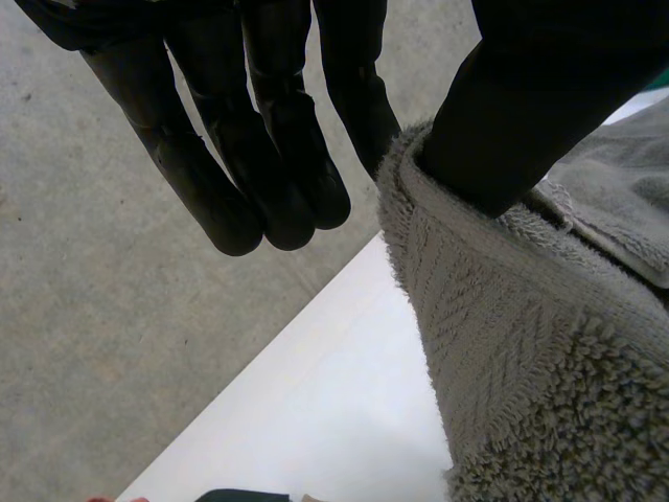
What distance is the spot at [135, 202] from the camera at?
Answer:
around 60.2 cm
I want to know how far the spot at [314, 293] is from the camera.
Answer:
around 74.2 cm
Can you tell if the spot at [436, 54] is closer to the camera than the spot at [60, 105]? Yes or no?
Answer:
no
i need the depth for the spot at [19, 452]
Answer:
around 54.3 cm
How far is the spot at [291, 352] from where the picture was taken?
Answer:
around 62.2 cm
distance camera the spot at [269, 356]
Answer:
around 65.9 cm
